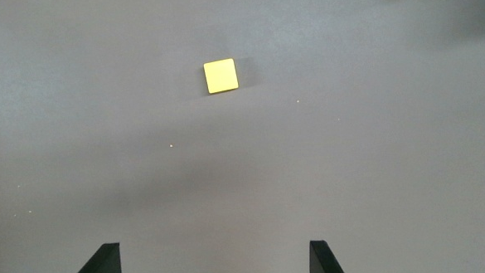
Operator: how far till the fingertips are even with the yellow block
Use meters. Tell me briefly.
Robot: About 0.381 m.
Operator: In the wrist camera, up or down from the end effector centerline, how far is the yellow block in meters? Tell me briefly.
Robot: Offset is 0.111 m up.
